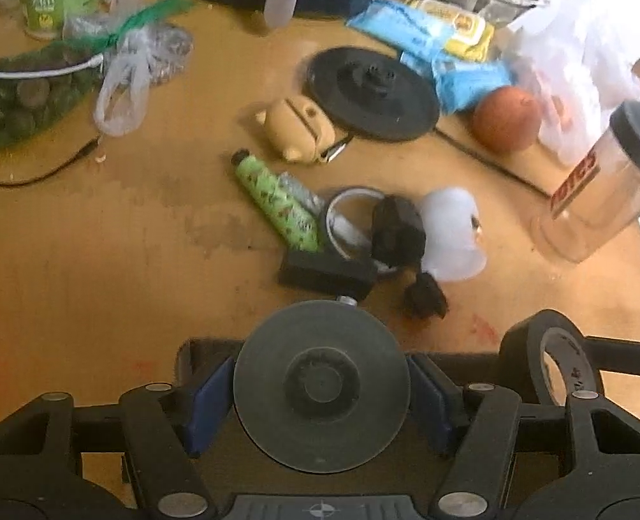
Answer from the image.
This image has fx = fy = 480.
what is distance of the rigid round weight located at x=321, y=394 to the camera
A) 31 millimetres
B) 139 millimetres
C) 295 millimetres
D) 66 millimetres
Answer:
B)
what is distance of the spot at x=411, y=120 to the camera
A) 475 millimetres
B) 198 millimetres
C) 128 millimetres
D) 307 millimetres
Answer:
A)
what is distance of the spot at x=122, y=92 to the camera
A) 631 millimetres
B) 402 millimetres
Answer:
B)
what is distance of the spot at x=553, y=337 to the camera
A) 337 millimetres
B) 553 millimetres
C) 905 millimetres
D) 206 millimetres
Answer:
D)
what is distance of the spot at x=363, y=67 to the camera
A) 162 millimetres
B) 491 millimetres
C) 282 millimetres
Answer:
B)
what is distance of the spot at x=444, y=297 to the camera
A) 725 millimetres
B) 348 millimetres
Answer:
B)
